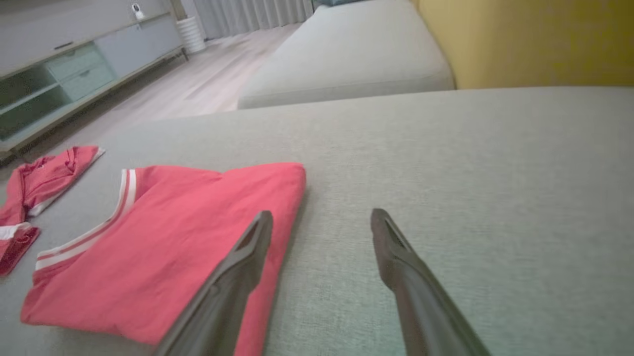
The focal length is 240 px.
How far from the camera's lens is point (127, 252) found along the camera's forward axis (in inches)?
8.35

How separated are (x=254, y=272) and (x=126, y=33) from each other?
9.683ft

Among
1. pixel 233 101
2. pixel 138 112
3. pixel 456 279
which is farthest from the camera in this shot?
pixel 138 112

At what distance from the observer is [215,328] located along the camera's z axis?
2.32 inches

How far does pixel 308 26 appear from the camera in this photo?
103.0cm

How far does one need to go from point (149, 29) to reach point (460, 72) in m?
2.908

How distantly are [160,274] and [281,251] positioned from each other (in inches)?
3.85

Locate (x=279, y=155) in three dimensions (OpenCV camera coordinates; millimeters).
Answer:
(-49, -55, 312)

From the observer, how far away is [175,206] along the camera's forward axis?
0.240 meters

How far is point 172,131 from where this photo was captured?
1.504ft

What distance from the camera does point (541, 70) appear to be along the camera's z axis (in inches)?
16.42

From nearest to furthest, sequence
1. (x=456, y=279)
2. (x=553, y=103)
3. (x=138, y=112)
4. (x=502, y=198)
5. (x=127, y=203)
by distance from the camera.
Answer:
1. (x=456, y=279)
2. (x=502, y=198)
3. (x=127, y=203)
4. (x=553, y=103)
5. (x=138, y=112)

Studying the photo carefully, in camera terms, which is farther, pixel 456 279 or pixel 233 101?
pixel 233 101

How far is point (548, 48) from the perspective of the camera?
0.392 metres

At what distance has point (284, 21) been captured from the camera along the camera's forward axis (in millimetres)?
3242

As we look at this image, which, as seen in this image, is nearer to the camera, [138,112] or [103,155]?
[103,155]

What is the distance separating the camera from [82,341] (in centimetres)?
20.6

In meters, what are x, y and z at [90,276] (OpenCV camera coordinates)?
(-0.197, 0.068, 0.205)

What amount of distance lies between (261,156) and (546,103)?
0.380 meters

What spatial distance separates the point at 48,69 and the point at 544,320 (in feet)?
8.556

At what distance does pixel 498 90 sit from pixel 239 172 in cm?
38.8

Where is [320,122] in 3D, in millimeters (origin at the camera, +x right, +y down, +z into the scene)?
(5, -111, 357)

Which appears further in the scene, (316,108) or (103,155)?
(103,155)
